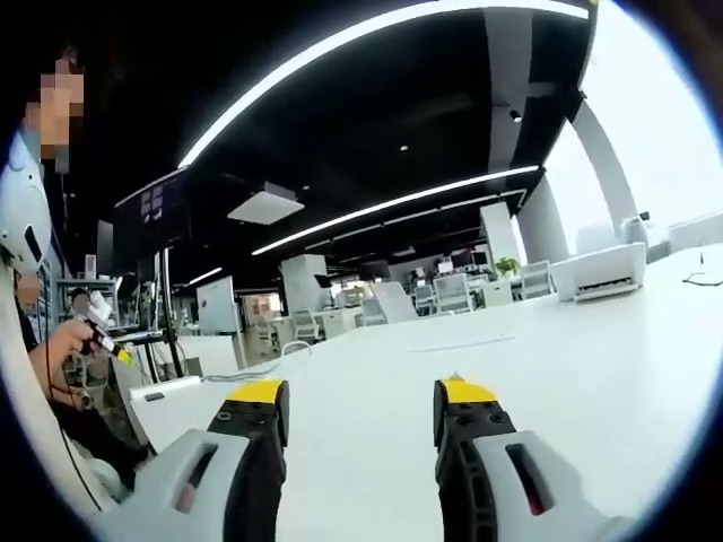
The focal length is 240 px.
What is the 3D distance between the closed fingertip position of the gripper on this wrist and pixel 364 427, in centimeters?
19.1

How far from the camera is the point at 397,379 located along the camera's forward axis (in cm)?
41.5

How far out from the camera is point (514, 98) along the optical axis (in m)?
1.764

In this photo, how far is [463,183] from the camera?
3718 mm

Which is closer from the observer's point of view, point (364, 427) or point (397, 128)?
point (364, 427)

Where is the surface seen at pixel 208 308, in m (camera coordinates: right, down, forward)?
(-1.846, 0.414, 2.436)

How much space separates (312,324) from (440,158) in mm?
3480

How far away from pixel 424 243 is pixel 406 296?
148.52 inches

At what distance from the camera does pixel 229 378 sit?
0.510 meters

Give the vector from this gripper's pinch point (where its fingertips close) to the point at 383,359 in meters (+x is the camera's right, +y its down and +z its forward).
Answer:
(0.045, 0.159, 0.444)

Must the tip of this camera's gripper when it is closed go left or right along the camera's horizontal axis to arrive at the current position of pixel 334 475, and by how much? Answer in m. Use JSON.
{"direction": "left", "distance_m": 0.036}

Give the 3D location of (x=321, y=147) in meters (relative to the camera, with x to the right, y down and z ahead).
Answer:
(-0.508, -1.633, 2.711)

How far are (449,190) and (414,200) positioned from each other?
779mm

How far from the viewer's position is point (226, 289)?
2.296m

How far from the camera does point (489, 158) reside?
3268mm

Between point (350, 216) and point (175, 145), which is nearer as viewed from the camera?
point (175, 145)

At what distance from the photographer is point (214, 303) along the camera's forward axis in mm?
2384

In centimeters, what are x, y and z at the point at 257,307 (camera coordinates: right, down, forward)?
(-230.6, 73.3, 489.6)

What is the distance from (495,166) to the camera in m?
3.545

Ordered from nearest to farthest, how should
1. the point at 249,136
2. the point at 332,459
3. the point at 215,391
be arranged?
the point at 332,459 → the point at 215,391 → the point at 249,136

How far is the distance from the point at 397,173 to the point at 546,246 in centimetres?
364.6

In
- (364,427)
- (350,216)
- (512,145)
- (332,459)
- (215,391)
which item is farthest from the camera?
(350,216)

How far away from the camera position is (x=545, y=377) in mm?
241

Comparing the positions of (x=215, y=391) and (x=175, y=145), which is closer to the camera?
(x=215, y=391)

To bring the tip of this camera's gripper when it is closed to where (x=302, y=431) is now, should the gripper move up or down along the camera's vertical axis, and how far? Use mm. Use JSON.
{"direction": "down", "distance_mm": 153}

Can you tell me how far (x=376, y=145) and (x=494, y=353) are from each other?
3.097 metres

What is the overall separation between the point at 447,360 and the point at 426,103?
2742 mm
